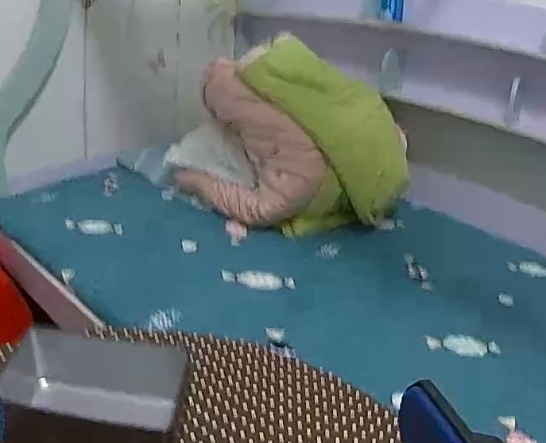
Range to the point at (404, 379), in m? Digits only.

0.88

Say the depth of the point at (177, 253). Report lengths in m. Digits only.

1.24

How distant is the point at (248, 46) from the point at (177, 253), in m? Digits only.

1.14

